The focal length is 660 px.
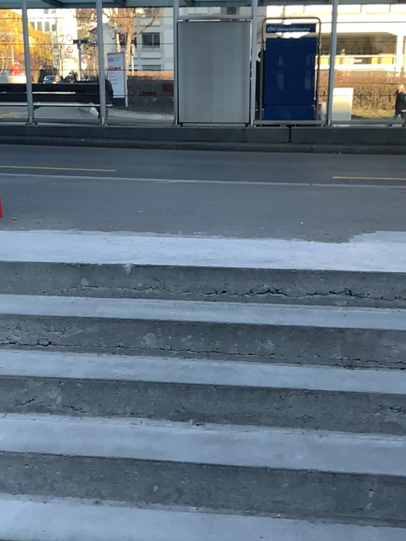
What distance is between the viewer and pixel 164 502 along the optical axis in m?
2.30

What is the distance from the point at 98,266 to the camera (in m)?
3.11

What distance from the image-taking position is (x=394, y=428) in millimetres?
2437

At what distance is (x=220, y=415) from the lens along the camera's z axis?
8.27 ft

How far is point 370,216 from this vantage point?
4.12 m

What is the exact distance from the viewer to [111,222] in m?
3.80

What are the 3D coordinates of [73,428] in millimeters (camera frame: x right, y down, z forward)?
(-479, 585, 2451)

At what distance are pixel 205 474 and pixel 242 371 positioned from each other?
431 millimetres

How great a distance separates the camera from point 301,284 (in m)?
2.97

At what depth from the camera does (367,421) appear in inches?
97.0

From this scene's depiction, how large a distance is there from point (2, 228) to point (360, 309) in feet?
6.67

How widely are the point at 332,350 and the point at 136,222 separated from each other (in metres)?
1.55

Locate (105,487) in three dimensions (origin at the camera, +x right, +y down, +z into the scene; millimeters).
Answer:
(-348, 771, 2344)

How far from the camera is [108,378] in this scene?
264 cm

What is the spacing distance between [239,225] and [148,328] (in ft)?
3.65

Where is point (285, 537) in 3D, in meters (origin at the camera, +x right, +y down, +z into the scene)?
(0.27, 0.87, 2.13)
